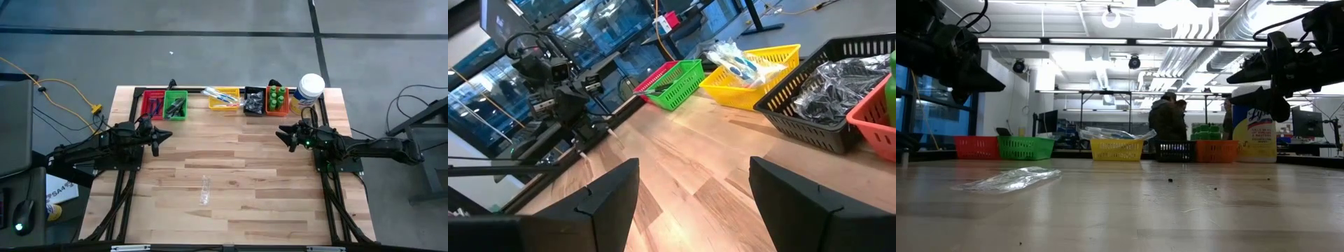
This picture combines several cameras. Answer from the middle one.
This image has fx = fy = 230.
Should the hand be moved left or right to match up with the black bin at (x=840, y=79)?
Right for the black bin at (x=840, y=79).
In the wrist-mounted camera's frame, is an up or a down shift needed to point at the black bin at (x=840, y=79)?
The gripper should go up.
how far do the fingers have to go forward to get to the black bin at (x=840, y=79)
6.7 in or so.
